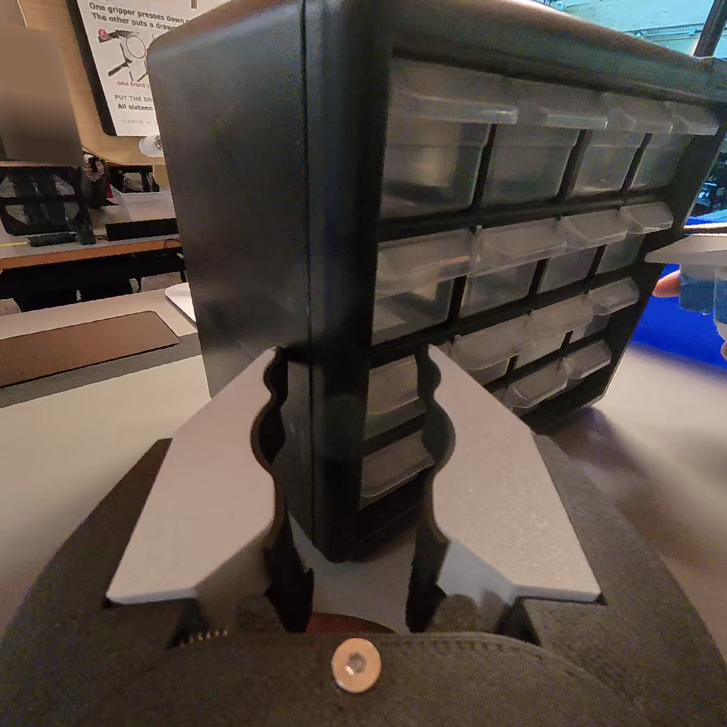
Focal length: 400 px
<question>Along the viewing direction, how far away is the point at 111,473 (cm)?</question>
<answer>24.0</answer>
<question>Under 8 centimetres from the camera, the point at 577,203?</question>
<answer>no</answer>
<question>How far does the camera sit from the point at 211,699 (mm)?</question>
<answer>44</answer>
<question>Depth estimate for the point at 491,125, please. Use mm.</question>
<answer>141</answer>
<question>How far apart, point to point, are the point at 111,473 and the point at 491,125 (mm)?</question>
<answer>265</answer>
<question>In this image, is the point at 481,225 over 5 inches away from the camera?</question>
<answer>yes</answer>
